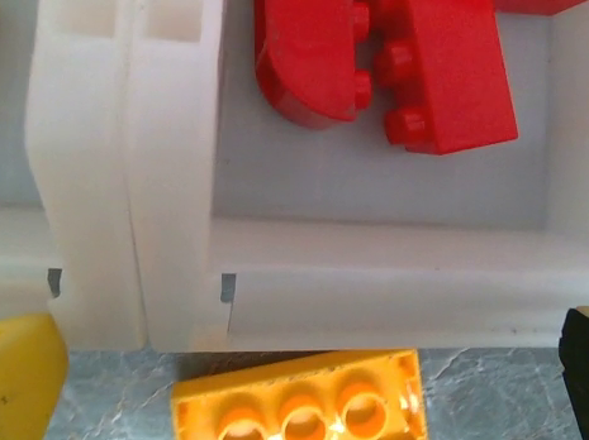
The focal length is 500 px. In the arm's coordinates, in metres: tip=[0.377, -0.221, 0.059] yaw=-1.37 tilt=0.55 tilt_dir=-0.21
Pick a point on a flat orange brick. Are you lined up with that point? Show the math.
Flat orange brick: pixel (300, 409)
Going straight down, the gripper lands at: (307, 326)
Error right in the image ≈ 0.004 m
Error up in the image ≈ -0.027 m
Image right, in the arm's axes = (cos(yaw), sin(yaw)) = (cos(-1.37), sin(-1.37)) = (0.199, -0.980)
Image up, in the arm's axes = (-sin(yaw), cos(yaw)) = (0.980, 0.199)
Move = error right × image right + error up × image up = 0.004 × (0.199, -0.980) + (-0.027) × (0.980, 0.199) = (-0.026, -0.009) m
Target = tip + move = (0.377, -0.221) + (-0.026, -0.009) = (0.351, -0.230) m
Length of the move = √((-0.026)² + (-0.009)²) = 0.028 m
Lined up (within 0.02 m)? 0.028 ≥ 0.02, so no
